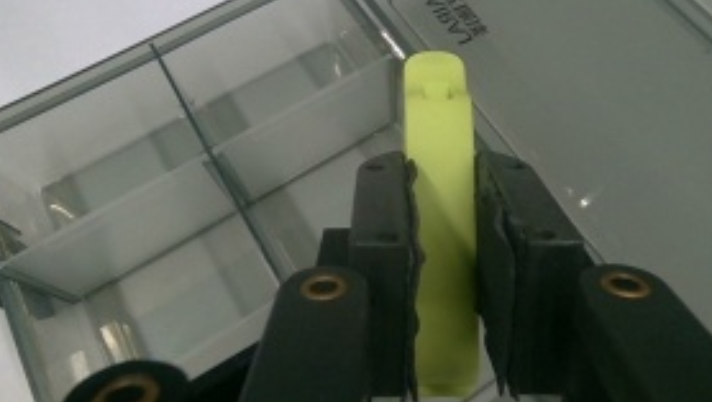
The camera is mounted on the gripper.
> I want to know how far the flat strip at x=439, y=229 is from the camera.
8.9 centimetres
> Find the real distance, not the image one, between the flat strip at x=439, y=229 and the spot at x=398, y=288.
1.9 centimetres
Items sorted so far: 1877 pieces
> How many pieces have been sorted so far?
So far, 1877 pieces have been sorted.
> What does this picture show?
It shows a black robotic gripper holding a yellow-green object near a clear divided container.
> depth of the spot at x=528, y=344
7.5 centimetres
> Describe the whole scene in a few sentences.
A black two-jawed gripper holds a narrow yellow-green object upright. Behind it is a clear container split into compartments by dividers, with a grey surface bearing some dark printed lettering to the right. The surface at the upper left is pale.
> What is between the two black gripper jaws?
A yellow-green object
